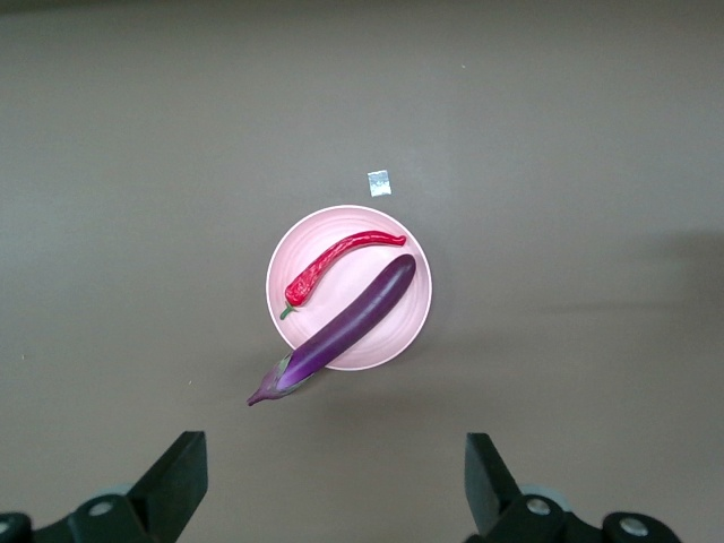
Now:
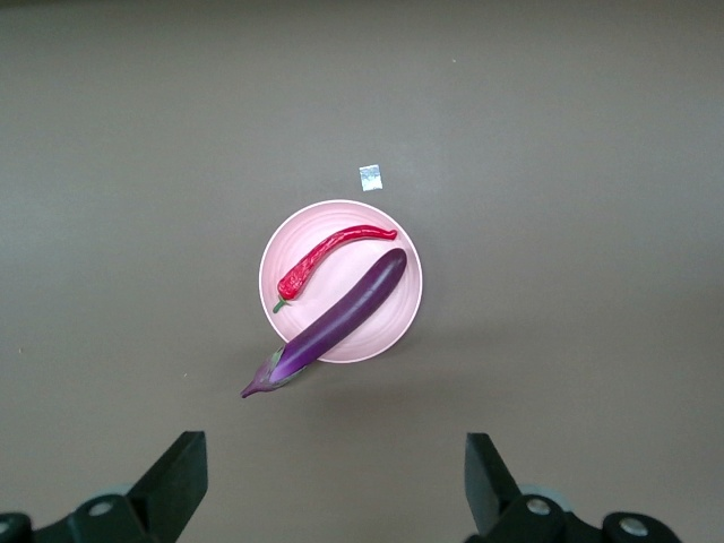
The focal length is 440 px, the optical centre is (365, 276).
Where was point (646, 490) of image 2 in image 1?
[660, 502]
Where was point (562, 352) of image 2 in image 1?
[573, 360]
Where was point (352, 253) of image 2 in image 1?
[360, 259]
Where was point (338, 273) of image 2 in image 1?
[346, 279]
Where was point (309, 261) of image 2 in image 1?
[317, 267]
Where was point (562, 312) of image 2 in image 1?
[573, 320]
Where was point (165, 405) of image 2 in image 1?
[169, 413]
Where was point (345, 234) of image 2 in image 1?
[354, 240]
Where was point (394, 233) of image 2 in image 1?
[403, 239]
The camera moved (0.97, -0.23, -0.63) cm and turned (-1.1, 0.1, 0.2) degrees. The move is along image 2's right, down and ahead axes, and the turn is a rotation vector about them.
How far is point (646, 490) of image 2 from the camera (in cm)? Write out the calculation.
In image 1: (660, 502)
Lens distortion: small
With the camera's turn undone = (660, 502) rotated by (1.1, -0.1, -0.2) degrees = (657, 490)
Disparity in x = 657 - 646 = 11 px
Pixels from centre = 657 - 365 = 292 px
Depth = (focal length * move right - pixels from centre * move ahead) / disparity = (440 * 0.97 - 292 * (-0.63)) / 11 = (426.8 - (-183.96)) / 11 = 610.76 / 11 = 55.5 cm
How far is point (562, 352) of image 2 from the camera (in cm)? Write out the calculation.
In image 1: (573, 360)
Lens distortion: small
With the camera's turn undone = (573, 360) rotated by (1.1, -0.1, -0.2) degrees = (572, 350)
Disparity in x = 572 - 562 = 10 px
Pixels from centre = 572 - 365 = 207 px
Depth = (focal length * move right - pixels from centre * move ahead) / disparity = (440 * 0.97 - 207 * (-0.63)) / 10 = (426.8 - (-130.41)) / 10 = 557.21 / 10 = 55.7 cm
